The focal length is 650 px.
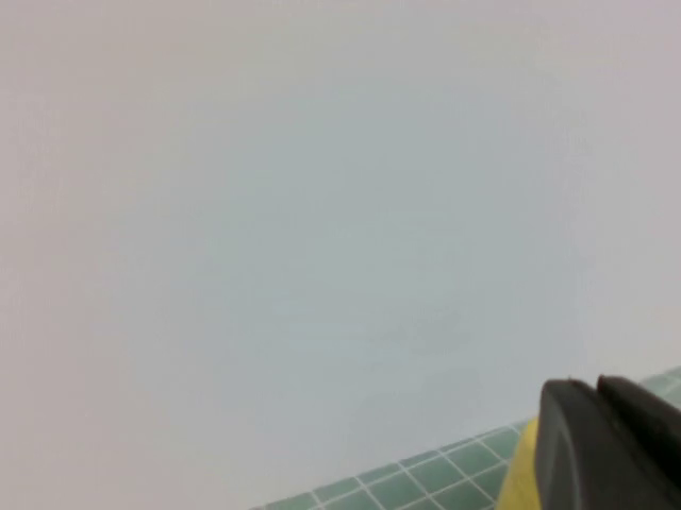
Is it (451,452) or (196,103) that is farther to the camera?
(451,452)

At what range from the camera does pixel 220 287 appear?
47.3 centimetres

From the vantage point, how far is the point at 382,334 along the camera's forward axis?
55.2 cm

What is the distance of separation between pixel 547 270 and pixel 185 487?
0.369 m

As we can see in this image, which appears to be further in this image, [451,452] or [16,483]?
[451,452]

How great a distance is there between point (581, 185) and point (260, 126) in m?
0.302

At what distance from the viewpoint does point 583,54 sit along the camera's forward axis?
529 mm

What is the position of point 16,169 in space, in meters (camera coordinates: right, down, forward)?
(-0.193, -0.056, 0.388)

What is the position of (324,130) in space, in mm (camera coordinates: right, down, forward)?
(-13, -95, 459)

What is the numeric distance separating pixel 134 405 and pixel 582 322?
1.401 ft

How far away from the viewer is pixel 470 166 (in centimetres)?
52.3

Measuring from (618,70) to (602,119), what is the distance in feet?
0.135

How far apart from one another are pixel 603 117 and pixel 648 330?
0.259 meters

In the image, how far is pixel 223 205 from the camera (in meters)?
0.450

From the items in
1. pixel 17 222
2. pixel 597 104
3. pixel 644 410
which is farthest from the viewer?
pixel 597 104

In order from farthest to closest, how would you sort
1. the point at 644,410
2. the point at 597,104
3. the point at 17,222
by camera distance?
1. the point at 597,104
2. the point at 17,222
3. the point at 644,410

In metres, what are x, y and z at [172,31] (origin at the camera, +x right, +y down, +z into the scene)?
(-0.103, -0.141, 0.396)

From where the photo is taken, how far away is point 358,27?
0.443 m

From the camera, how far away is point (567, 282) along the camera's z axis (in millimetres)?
617

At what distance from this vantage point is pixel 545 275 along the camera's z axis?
601 mm

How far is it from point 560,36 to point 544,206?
0.140 metres

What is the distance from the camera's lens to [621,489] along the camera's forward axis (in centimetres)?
7.8

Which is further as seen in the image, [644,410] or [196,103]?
[196,103]
